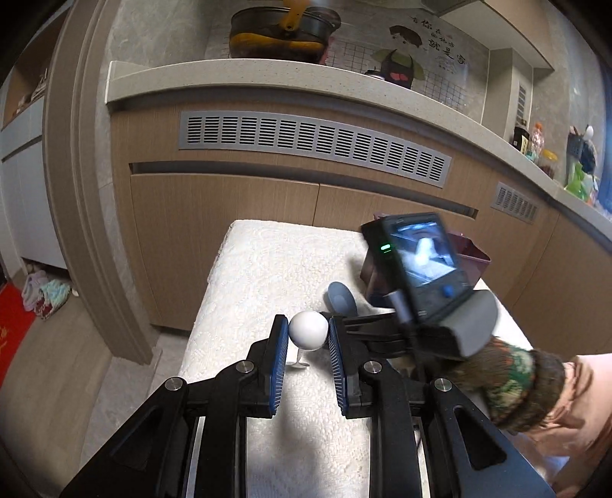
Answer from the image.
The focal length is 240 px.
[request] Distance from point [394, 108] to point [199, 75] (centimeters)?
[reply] 37.3 cm
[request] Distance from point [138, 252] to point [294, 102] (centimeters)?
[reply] 53.1 cm
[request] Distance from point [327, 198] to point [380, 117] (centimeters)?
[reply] 20.6 cm
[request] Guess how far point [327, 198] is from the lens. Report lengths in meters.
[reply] It's 0.484 m away.
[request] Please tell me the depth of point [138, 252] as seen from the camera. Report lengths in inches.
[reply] The depth is 20.3 in.
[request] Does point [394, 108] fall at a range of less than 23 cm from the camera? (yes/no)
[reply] No
